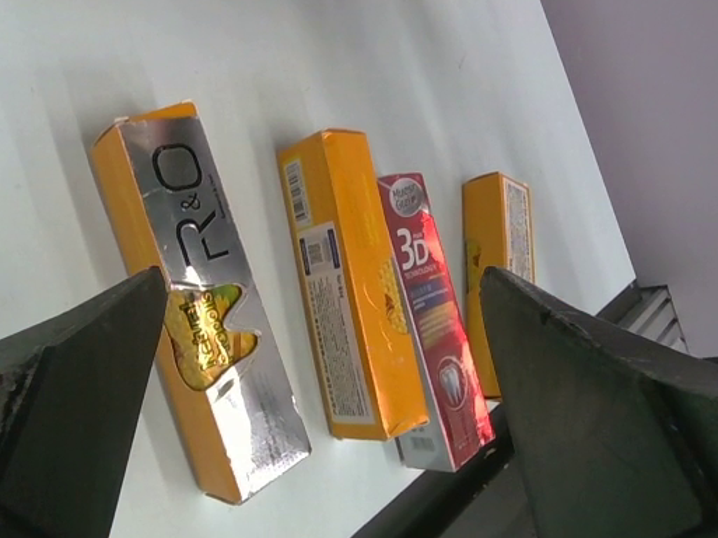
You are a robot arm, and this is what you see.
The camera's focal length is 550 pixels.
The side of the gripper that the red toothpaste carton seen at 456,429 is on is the right.
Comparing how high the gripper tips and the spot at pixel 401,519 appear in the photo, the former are higher.
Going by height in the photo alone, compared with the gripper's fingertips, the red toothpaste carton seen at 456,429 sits lower.
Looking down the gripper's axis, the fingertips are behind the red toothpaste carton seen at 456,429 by 3.8 centimeters.
